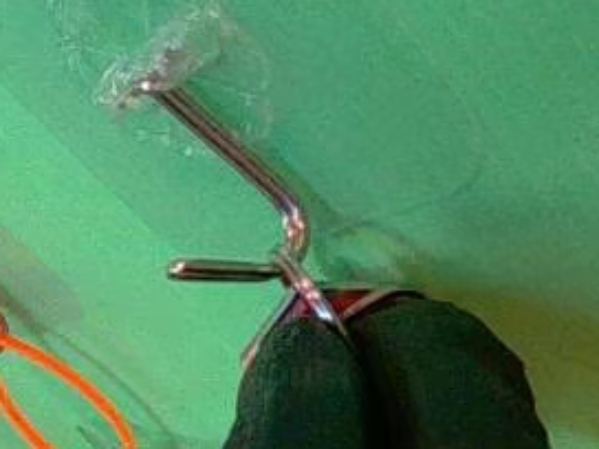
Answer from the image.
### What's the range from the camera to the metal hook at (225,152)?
Roughly 9.7 cm.

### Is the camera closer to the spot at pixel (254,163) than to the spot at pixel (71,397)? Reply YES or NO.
YES.

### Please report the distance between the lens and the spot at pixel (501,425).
Roughly 7.7 cm.

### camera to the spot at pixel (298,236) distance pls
Roughly 10.3 cm.

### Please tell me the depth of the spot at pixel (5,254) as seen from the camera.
Roughly 15.2 cm.

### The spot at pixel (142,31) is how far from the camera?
Roughly 9.3 cm.

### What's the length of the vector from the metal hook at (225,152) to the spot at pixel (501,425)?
Roughly 4.1 cm.

